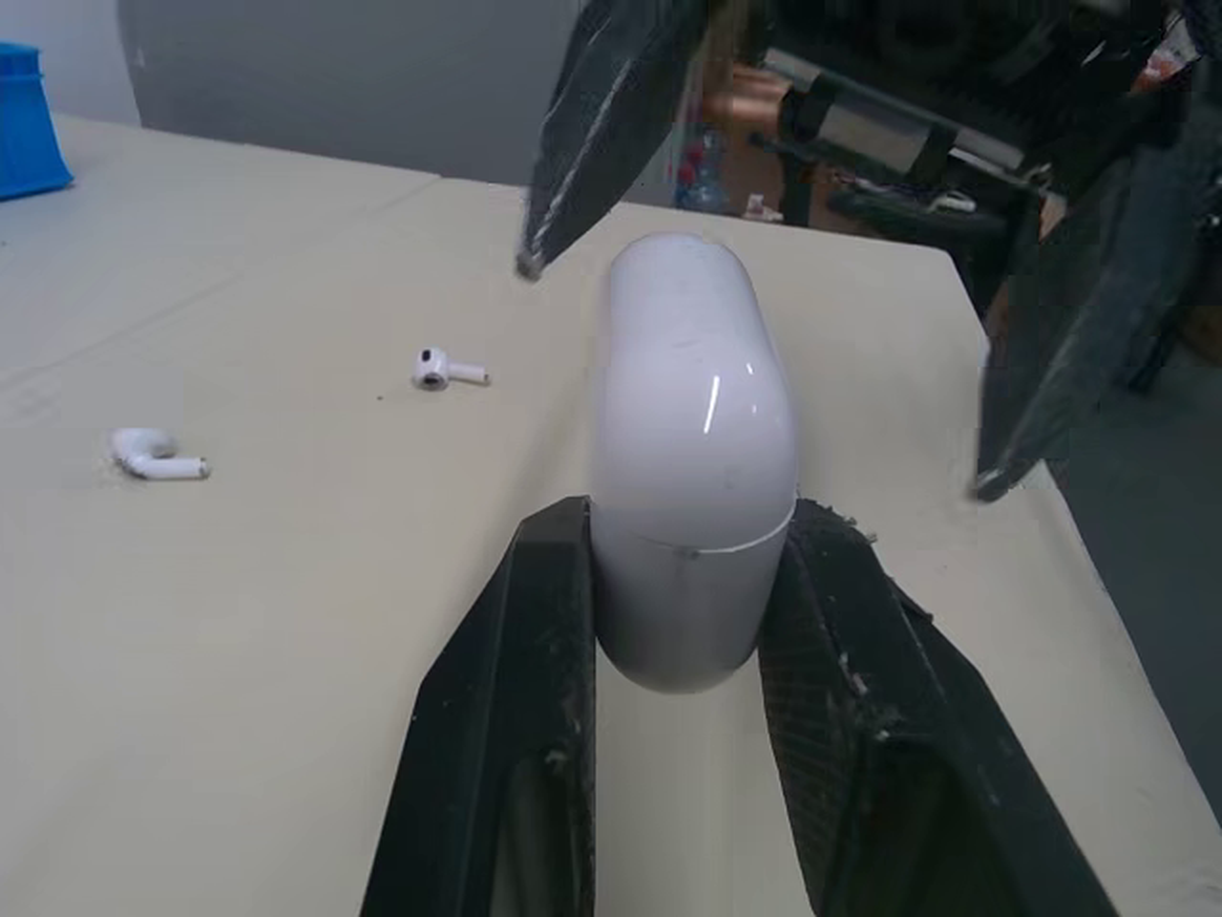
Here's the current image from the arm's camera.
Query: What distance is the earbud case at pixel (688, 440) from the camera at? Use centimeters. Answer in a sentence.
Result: In this image, the depth of the earbud case at pixel (688, 440) is roughly 6.8cm.
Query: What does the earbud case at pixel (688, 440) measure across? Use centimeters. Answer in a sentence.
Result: The earbud case at pixel (688, 440) is roughly 2.0cm across.
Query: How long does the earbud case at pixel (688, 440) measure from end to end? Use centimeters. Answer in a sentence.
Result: Measured end to end, the earbud case at pixel (688, 440) is approximately 5.2cm.
